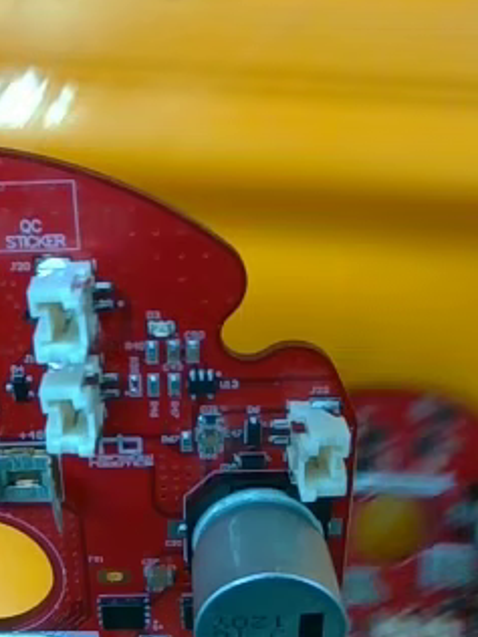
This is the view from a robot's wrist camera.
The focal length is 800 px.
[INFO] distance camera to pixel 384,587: 21.1 cm
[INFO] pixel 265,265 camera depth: 20.2 cm
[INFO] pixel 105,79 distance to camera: 18.9 cm
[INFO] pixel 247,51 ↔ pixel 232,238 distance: 4.4 cm
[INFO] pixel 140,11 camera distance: 18.8 cm
